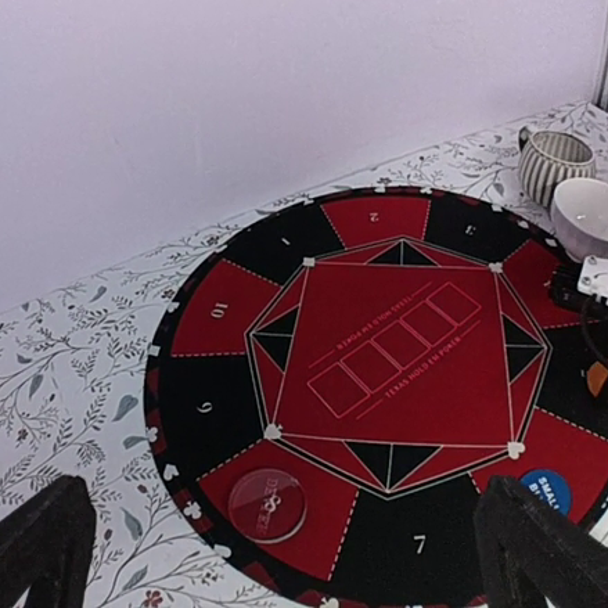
**would 300 mm of forward travel leave the gripper short of the orange disc**
no

**Could you work out how far sideways the hand has to go to line up with the orange disc? No need to be exact. Tell me briefly.**
284 mm right.

